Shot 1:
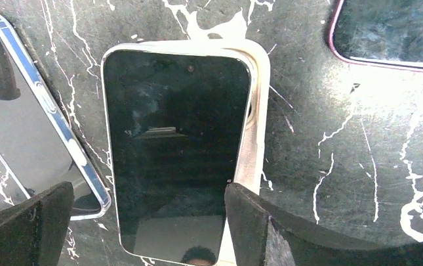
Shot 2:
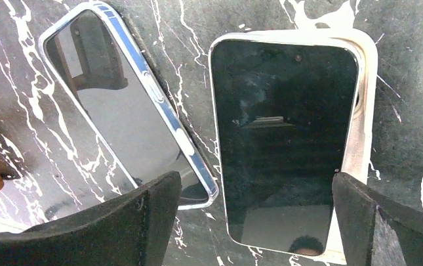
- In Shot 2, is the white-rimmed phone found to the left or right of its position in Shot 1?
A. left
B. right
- B.
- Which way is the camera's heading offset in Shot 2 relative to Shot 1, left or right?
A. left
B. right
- A.
